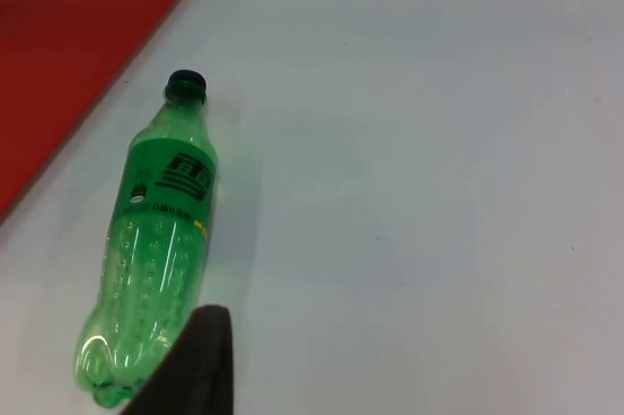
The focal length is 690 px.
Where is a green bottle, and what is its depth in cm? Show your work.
Pixel: (154, 263)
Edges: (110, 228), (206, 254)
Span in the image = √((206 - 110)² + (254 - 228)²) = 99 px
True span ≈ 5.9 cm
Distance = focal length · true span / span in the image = 690 · 5.9 / 99 = 41.1 cm
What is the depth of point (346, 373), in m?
0.40
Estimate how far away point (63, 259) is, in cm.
45.7
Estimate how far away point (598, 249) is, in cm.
45.1
